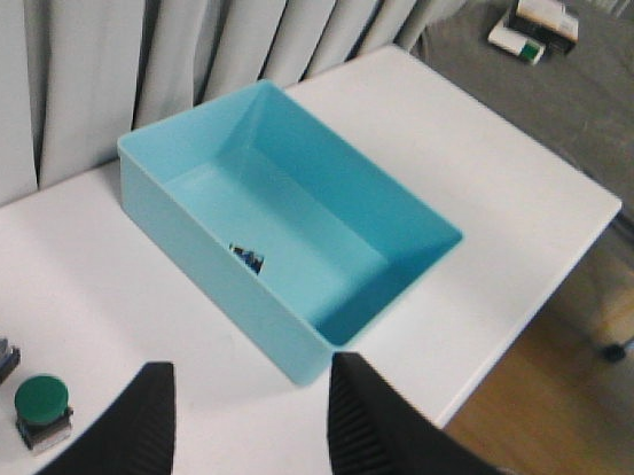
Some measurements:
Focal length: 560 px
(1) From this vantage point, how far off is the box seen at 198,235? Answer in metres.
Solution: 0.55 metres
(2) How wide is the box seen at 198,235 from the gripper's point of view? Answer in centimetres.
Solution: 32 centimetres
